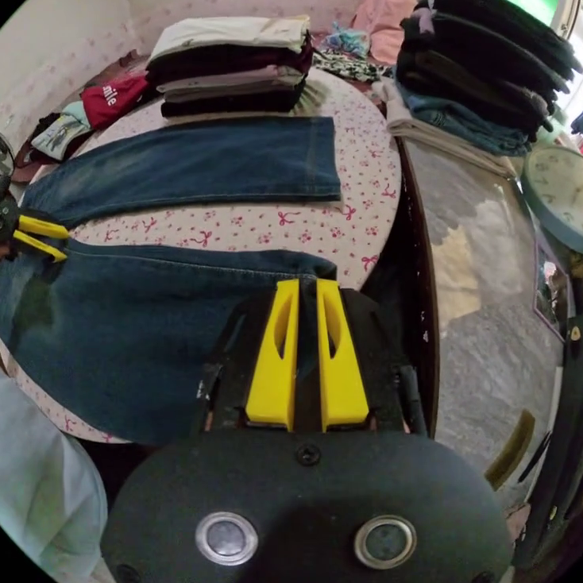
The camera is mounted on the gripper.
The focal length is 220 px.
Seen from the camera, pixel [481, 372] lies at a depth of 20 centimeters.
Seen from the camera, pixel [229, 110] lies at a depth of 40 centimeters.
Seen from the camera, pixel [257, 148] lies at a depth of 34 centimeters.
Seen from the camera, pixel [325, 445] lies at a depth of 5 centimeters.
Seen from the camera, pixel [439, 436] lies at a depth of 18 centimeters.
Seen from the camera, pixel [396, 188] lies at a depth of 32 centimeters.
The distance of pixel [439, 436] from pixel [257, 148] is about 49 centimeters.
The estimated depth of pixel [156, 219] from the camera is 30 centimeters.
